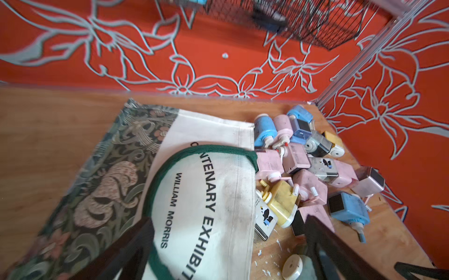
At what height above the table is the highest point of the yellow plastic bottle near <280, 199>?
4.3 cm.
